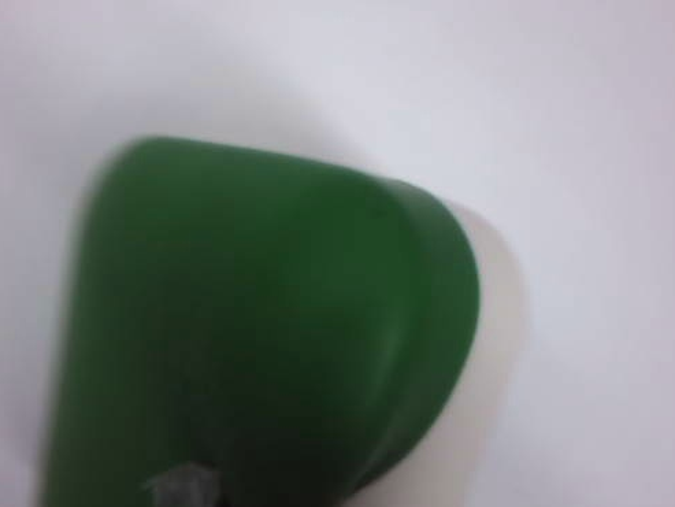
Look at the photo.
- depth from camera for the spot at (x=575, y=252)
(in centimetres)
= 18.7
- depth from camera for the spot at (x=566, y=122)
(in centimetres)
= 18.2
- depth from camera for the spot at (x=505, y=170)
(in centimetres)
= 18.0
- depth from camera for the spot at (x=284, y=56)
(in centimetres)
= 16.4
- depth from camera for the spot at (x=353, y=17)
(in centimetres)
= 16.6
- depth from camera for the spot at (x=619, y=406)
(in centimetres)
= 19.6
